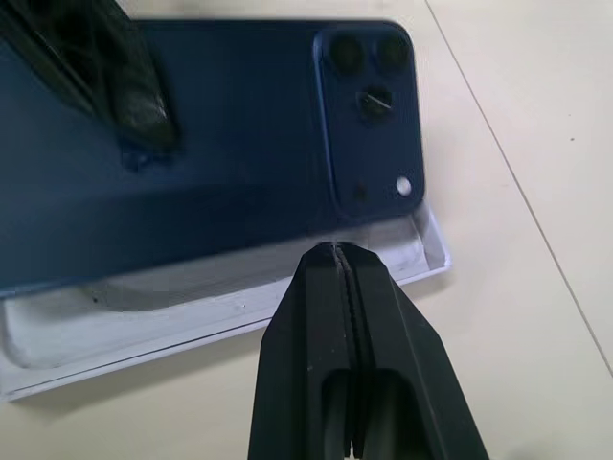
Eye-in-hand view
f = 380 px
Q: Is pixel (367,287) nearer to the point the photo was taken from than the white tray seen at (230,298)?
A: yes
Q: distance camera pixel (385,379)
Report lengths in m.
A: It's roughly 0.058m from the lens.
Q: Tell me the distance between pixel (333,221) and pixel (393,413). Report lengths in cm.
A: approx 9.6cm
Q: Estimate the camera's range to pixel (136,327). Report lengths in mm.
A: Maybe 147mm.
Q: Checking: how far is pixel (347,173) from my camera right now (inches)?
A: Somewhere near 5.8in.
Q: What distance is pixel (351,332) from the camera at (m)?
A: Close to 0.064m.
